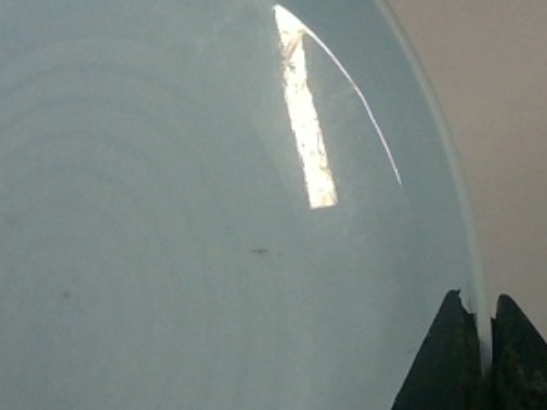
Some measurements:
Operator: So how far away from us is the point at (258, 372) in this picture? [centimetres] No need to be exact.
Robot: 13 centimetres
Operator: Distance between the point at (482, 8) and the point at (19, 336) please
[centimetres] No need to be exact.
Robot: 25 centimetres
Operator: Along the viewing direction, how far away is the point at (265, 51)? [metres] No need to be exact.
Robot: 0.13 metres
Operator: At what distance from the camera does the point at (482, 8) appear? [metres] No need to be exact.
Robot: 0.33 metres
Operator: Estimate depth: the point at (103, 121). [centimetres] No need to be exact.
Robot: 14 centimetres
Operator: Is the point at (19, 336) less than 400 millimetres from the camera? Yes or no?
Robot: yes
